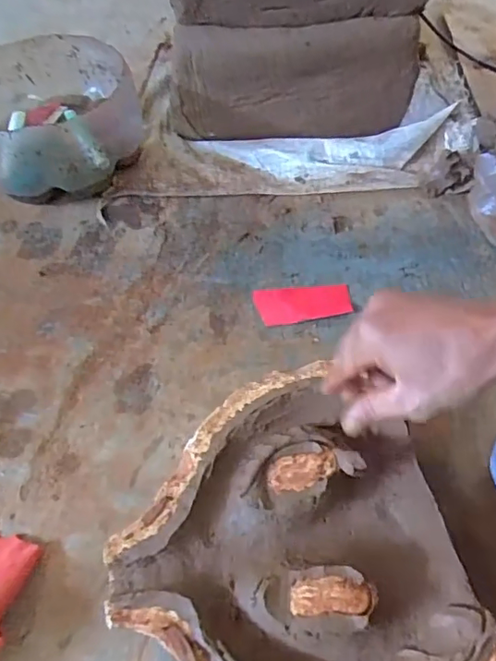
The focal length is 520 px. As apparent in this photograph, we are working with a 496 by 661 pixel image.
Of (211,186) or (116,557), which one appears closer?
(116,557)

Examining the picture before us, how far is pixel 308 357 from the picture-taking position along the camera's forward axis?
0.56 metres

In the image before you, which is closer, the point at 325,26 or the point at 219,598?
the point at 219,598

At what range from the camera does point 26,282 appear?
25.19 inches

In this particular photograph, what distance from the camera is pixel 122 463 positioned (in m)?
0.51

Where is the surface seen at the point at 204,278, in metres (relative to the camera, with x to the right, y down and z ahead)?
(-0.052, -0.064, 0.624)

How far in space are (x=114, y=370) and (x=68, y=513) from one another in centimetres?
14.8

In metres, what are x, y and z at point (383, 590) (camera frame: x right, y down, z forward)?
(0.104, 0.197, 0.403)

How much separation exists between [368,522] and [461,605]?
8.6 centimetres

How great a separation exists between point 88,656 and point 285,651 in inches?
6.35

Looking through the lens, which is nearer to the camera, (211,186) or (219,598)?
(219,598)

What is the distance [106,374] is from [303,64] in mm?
453

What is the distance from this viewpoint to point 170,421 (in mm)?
529

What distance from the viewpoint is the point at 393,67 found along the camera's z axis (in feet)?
2.12

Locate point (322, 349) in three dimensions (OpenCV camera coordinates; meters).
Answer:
(0.082, 0.020, 0.564)

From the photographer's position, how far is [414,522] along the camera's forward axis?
0.43 m

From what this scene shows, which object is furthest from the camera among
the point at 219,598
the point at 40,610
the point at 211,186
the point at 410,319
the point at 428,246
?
the point at 211,186

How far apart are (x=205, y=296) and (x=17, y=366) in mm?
219

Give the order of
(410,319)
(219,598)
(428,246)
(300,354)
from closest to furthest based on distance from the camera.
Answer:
(410,319)
(219,598)
(300,354)
(428,246)

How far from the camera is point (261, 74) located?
0.66 meters

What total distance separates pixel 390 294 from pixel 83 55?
2.077 feet

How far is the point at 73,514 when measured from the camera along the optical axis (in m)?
0.48

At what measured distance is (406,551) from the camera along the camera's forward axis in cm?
41.7
